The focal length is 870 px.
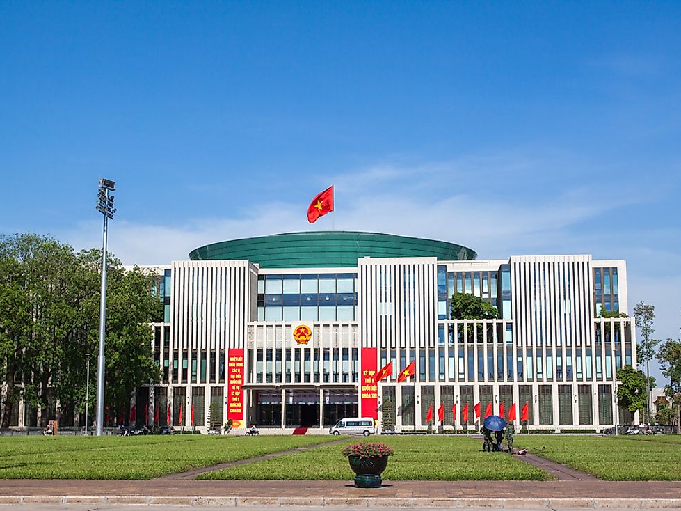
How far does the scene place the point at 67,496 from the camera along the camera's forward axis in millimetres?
19578

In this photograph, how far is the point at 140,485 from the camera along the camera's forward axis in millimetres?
22132

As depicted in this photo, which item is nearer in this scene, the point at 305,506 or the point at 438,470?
the point at 305,506

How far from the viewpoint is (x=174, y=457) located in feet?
113

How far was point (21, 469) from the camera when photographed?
26.7 meters

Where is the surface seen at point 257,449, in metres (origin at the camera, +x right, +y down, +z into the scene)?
(-4.07, 9.52, 43.00)

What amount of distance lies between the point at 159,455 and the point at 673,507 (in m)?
22.6

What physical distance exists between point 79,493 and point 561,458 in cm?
2105

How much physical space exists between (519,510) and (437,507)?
5.60 ft

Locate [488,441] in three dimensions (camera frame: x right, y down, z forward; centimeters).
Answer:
(675, 847, 3976)

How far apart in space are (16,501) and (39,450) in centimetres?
2290

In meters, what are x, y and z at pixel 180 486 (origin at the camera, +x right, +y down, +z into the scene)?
(-3.98, 5.75, 21.78)

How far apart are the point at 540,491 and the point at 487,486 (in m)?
1.59

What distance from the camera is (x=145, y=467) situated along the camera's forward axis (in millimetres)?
27719

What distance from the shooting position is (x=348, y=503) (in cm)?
1866

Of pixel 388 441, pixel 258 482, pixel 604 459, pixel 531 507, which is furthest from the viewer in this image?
pixel 388 441

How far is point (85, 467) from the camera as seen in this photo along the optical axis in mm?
27906

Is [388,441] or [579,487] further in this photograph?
[388,441]

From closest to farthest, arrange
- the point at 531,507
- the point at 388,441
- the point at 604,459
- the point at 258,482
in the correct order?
the point at 531,507 < the point at 258,482 < the point at 604,459 < the point at 388,441

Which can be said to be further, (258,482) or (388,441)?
(388,441)

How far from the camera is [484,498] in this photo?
18852 mm

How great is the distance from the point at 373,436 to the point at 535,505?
62084mm

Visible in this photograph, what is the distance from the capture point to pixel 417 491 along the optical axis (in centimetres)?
2047
